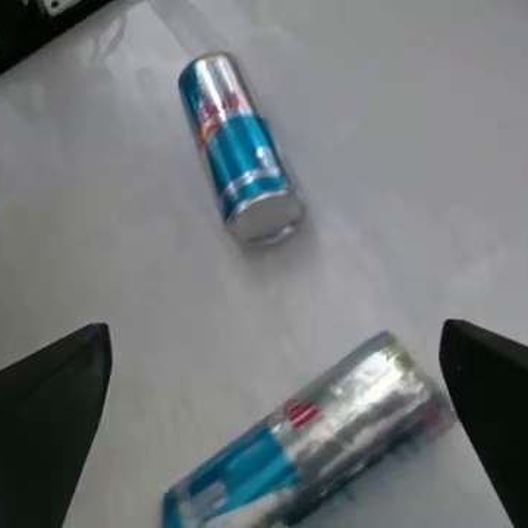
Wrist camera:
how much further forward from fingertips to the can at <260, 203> 166 mm
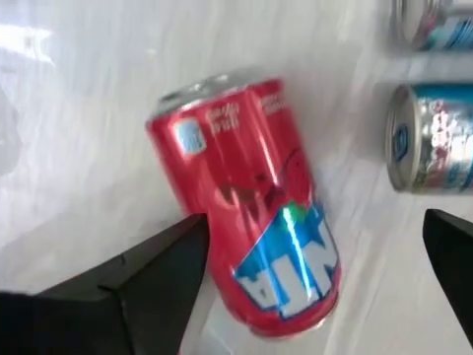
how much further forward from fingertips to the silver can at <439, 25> 41 mm
